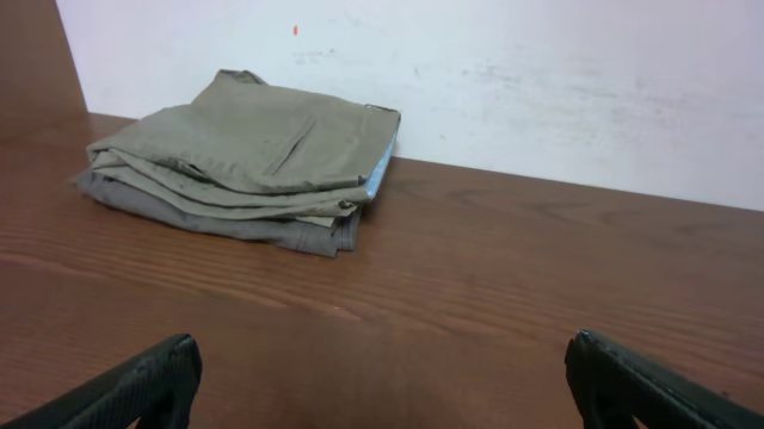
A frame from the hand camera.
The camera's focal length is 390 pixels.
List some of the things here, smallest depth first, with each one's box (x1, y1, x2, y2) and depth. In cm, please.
- folded gray cloth: [75, 170, 361, 257], 37.9 cm
- folded gray cloth: [87, 72, 400, 219], 43.9 cm

